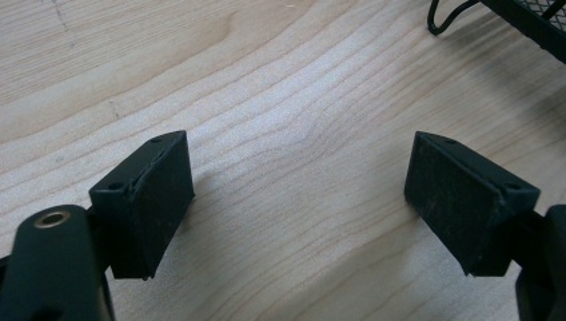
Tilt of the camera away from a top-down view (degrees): 23 degrees
